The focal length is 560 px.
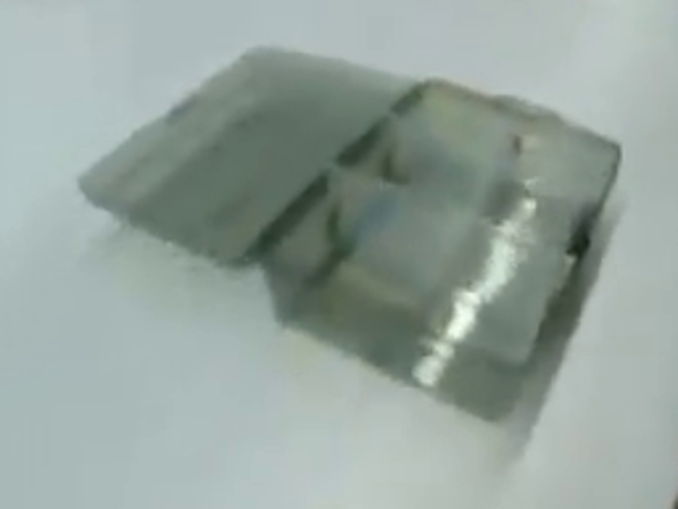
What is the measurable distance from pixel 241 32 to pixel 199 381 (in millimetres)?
352

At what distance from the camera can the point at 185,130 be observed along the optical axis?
31.5 centimetres

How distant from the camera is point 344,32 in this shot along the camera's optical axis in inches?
18.12

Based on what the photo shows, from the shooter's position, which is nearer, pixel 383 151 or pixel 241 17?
pixel 383 151

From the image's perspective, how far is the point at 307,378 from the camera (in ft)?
0.763

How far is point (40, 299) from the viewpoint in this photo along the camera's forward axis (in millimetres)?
271

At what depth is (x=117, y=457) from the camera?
20.9 cm

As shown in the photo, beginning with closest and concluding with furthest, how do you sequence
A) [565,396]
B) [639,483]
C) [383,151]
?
[639,483] → [565,396] → [383,151]

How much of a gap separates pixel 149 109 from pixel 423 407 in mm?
299

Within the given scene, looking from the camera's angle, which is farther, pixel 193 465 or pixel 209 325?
pixel 209 325

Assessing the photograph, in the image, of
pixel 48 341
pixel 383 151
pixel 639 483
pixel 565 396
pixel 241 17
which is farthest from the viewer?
pixel 241 17

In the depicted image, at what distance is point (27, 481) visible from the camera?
20.1 centimetres

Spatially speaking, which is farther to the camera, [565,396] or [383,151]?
[383,151]

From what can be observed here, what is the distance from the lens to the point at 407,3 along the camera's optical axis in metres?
0.509

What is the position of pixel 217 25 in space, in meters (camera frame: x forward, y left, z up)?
(0.491, 0.113, 0.219)

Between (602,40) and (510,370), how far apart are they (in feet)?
1.381

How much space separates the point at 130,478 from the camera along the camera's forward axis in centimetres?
20.3

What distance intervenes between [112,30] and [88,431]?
1.472ft

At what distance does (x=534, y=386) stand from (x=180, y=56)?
388mm

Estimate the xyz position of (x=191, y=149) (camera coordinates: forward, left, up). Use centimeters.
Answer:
(31.0, 8.3, 6.2)

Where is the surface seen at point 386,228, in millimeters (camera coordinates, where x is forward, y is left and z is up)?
(243, -20, 12)

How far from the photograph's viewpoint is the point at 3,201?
33.4cm

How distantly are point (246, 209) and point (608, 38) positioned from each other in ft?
1.354
